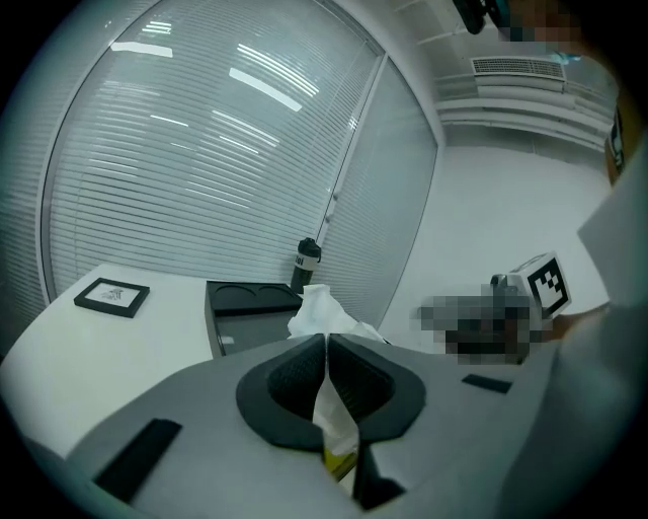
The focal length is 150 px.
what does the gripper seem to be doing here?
it seems to be pulling a tissue out of its pack.
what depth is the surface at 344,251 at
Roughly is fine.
approx. 31 in
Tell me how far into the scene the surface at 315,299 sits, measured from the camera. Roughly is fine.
approx. 5 in
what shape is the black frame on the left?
rectangular
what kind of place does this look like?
an office-like room with window blinds
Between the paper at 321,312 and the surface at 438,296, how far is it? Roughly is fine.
approx. 56 in
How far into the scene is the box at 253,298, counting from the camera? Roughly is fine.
approx. 11 in
